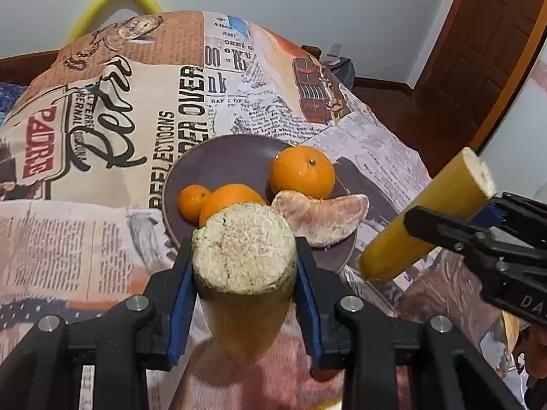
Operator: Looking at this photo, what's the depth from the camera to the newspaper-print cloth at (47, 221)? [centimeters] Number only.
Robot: 22.3
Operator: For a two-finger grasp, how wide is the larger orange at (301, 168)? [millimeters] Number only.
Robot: 64
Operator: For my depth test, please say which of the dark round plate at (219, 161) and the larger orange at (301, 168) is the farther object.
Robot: dark round plate
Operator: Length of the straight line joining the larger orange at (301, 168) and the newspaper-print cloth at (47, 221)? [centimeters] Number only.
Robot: 24.0
